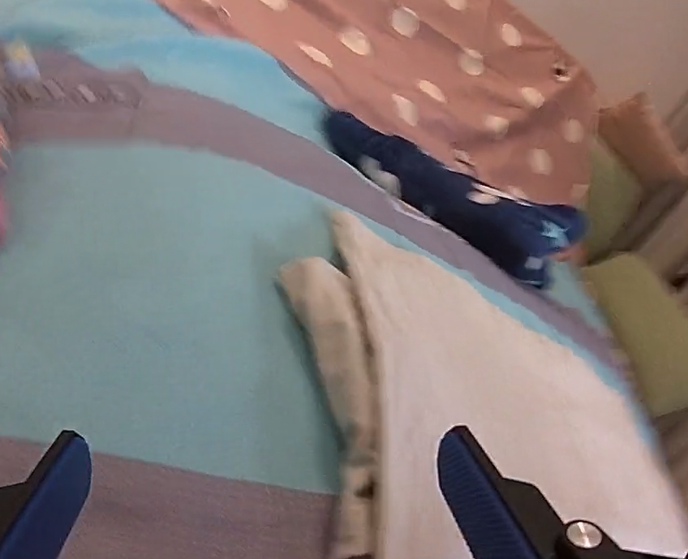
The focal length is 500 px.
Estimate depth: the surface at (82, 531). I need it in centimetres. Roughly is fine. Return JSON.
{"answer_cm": 13}
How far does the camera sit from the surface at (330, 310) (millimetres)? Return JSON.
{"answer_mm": 265}
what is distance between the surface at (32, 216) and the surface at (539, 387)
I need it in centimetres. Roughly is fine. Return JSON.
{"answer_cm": 40}
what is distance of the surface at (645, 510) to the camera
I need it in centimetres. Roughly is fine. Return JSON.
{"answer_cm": 38}
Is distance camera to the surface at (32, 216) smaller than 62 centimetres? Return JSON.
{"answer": true}
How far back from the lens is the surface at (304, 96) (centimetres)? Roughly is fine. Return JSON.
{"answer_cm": 71}
